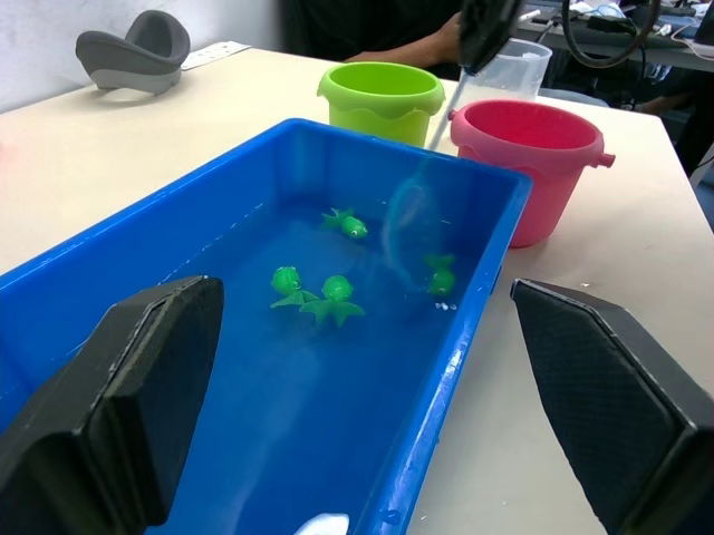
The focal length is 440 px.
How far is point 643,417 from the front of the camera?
2.39 inches

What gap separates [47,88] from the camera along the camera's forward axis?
0.584 m

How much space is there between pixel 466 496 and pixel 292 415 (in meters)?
0.083

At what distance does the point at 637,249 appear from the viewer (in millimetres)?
361

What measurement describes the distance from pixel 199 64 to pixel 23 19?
0.772 ft

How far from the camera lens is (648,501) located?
2.38 inches

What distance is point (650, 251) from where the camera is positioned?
35.9cm

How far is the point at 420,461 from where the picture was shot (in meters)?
0.101

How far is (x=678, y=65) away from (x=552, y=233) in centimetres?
96.1

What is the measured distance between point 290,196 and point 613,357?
31.2cm

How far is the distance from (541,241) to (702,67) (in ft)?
3.213

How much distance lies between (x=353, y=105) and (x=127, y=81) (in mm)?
369

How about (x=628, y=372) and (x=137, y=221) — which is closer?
(x=628, y=372)

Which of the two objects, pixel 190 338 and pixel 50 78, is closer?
pixel 190 338

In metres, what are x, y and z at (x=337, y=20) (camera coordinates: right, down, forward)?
(-0.037, -0.523, 0.938)

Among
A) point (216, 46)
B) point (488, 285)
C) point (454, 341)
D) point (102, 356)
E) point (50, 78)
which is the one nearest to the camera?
point (102, 356)

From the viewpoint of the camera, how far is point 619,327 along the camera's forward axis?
6.9 cm

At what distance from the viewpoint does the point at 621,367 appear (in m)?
0.064

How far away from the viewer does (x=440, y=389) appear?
0.116m

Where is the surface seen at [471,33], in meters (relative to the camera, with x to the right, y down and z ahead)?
(0.087, -0.172, 0.326)

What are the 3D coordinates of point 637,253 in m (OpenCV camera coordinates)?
(0.231, -0.009, 0.355)

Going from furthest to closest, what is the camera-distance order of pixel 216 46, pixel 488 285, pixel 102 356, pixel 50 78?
pixel 216 46 > pixel 50 78 > pixel 488 285 > pixel 102 356

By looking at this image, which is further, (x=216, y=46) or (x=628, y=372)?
(x=216, y=46)
